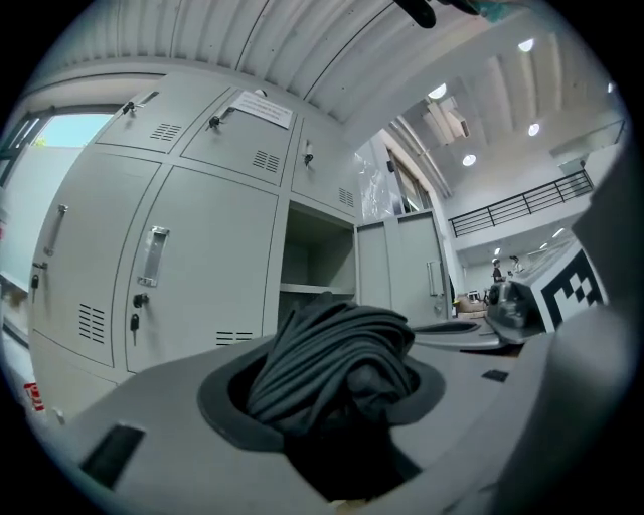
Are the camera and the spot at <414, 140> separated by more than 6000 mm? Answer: No.
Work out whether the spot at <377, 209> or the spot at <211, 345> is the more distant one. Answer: The spot at <377, 209>.
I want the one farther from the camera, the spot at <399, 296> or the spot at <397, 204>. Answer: The spot at <397, 204>.
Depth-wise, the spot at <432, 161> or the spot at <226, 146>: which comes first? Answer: The spot at <226, 146>.
